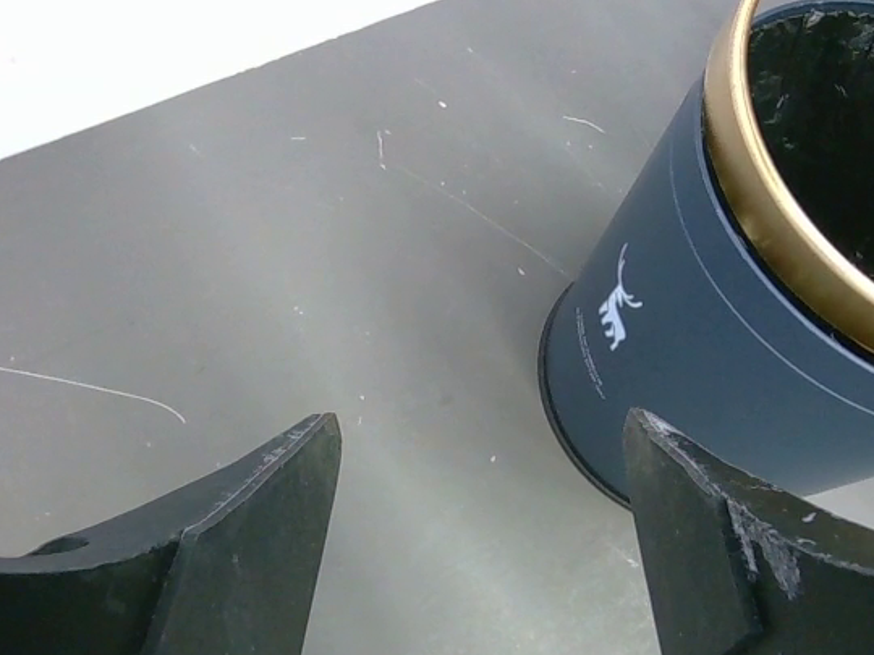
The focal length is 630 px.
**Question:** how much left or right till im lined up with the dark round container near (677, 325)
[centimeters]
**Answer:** Roughly 8.7 centimetres to the right.

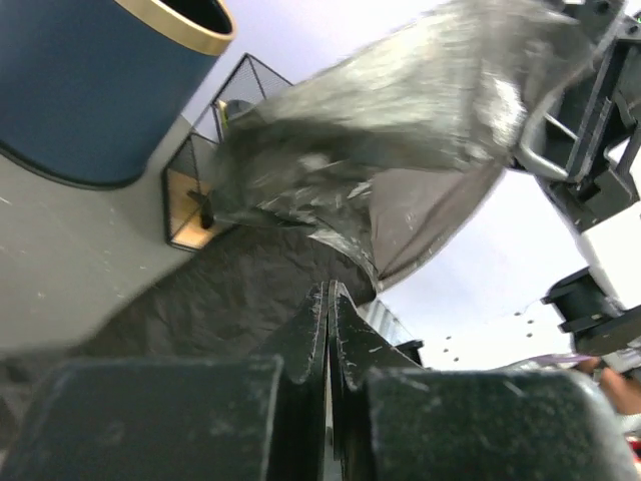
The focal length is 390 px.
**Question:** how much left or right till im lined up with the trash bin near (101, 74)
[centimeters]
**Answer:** Roughly 24.8 centimetres to the left.

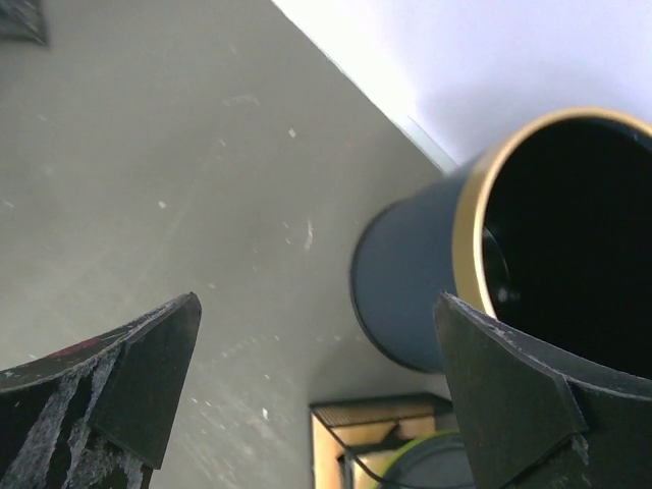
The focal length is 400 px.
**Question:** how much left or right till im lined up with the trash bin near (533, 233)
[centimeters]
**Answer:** Roughly 24.1 centimetres to the right.

